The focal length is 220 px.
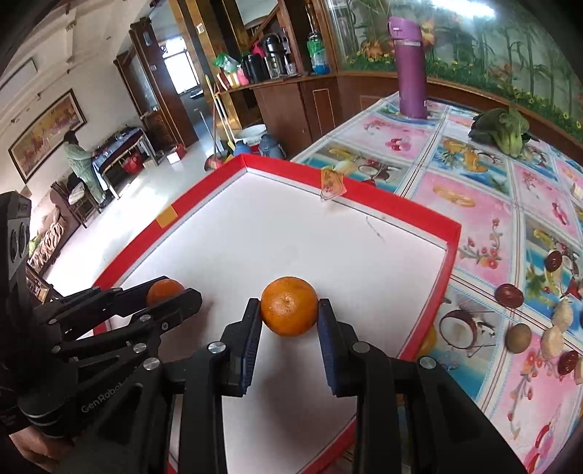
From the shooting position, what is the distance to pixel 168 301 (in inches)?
4.84

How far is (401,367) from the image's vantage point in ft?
0.223

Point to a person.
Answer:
(82,160)

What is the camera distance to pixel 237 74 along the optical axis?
1.296 meters

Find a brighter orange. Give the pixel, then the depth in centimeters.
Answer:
[289,310], 11.0 centimeters

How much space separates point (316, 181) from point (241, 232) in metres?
0.089

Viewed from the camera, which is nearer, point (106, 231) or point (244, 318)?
point (244, 318)

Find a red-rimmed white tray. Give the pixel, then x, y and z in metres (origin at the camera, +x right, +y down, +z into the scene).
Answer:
(401, 206), at (0.092, -0.033, 0.165)

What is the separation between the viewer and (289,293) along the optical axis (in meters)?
0.113

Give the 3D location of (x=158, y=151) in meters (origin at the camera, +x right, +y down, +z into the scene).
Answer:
(-2.289, -1.677, 3.200)

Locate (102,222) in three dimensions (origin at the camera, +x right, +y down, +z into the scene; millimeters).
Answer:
(-2556, -326, 2277)

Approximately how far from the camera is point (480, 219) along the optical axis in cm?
16.9

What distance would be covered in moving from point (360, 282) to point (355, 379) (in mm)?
94

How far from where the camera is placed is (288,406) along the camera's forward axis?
10.8 cm

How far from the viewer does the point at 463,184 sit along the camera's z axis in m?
0.205

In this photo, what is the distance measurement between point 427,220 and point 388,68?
1.285 metres

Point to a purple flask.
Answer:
[411, 66]

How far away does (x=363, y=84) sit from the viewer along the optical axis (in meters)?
1.000

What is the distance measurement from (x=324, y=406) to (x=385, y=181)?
0.234m

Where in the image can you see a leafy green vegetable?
(505, 131)

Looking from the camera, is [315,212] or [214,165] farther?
[214,165]

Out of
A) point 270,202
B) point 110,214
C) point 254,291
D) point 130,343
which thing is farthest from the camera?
point 110,214
